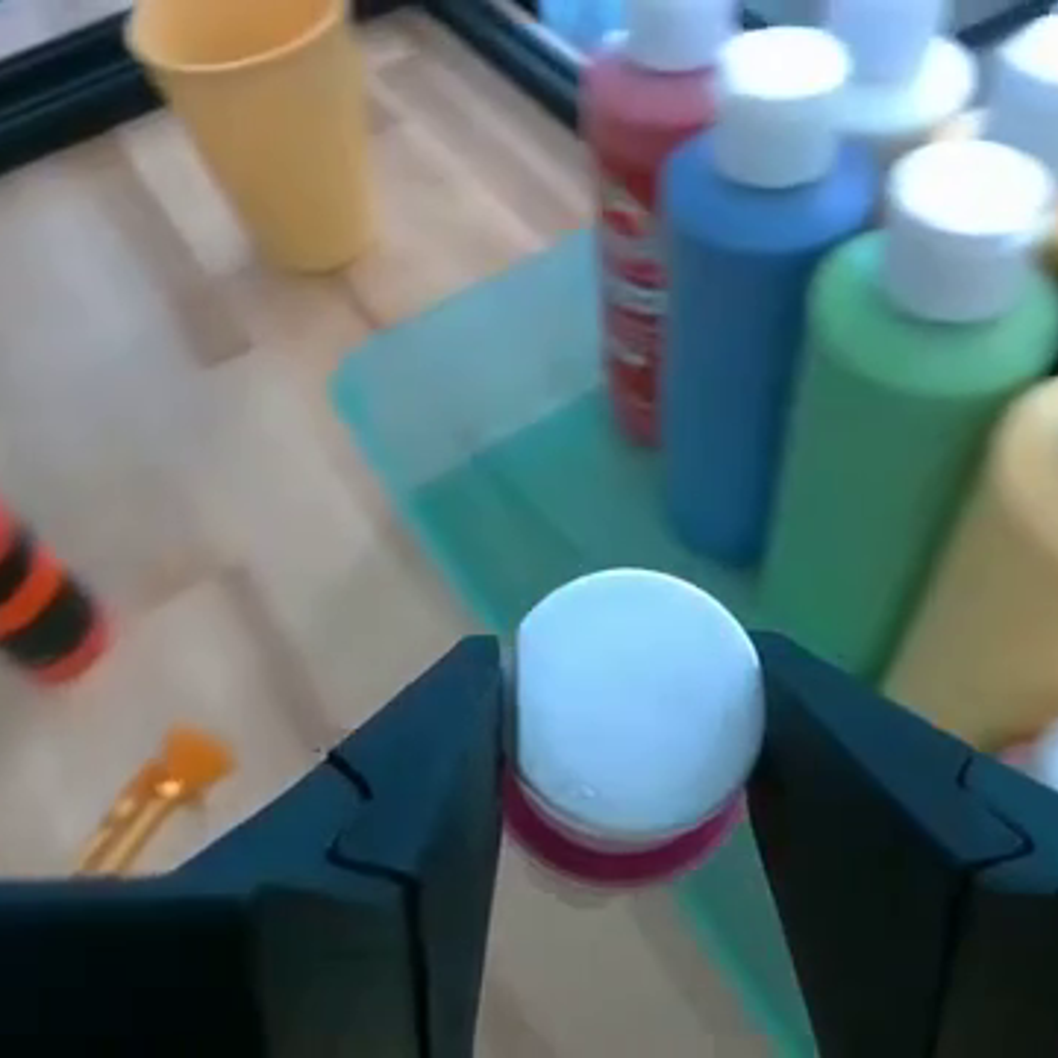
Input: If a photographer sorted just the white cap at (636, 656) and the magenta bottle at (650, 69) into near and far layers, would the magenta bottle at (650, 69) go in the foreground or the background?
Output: the background
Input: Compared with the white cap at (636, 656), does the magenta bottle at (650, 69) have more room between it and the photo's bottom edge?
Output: yes
